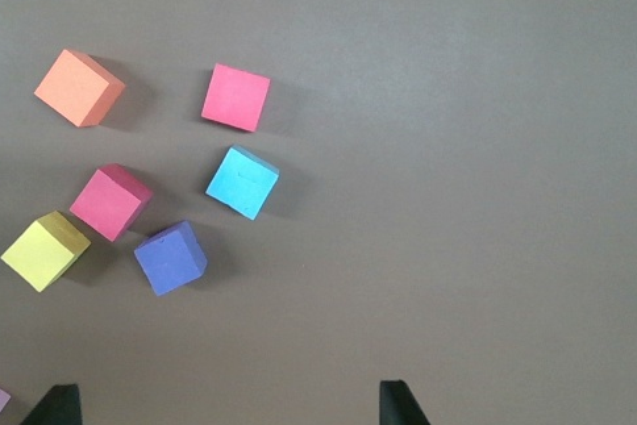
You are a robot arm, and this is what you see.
- To tow the purple block at (173, 259) further from the centre of the photo, which side of it should the rope be tied to, left or right?
Options: right | left
- left
- A scan reads the image's pixels row by row starting from the top. Which does it reach first, the purple block at (173, 259) or the pink block at (237, 95)?
Options: the pink block | the purple block
- the pink block
